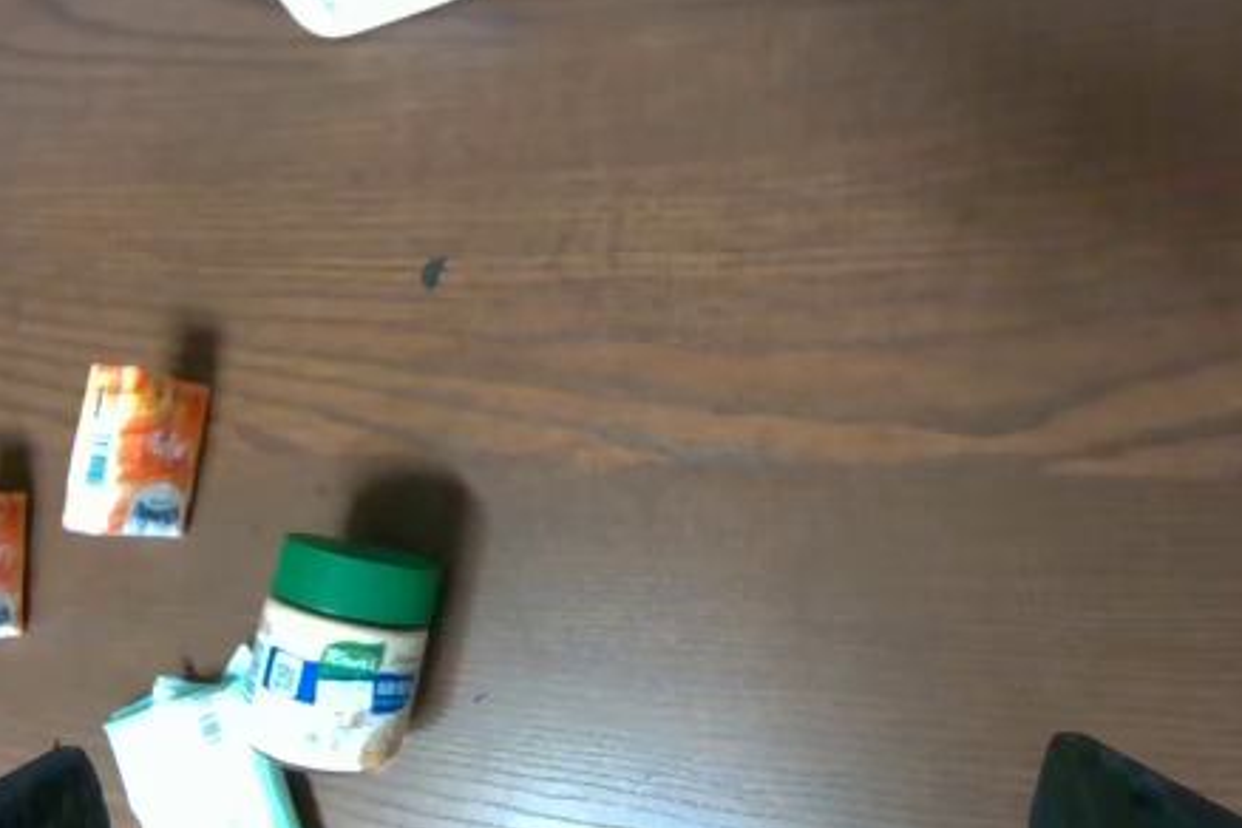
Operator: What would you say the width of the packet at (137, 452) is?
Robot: Maybe 54 mm.
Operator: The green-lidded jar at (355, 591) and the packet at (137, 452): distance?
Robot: Straight line: 133 mm.
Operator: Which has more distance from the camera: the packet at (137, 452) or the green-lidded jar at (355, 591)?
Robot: Farther: the packet
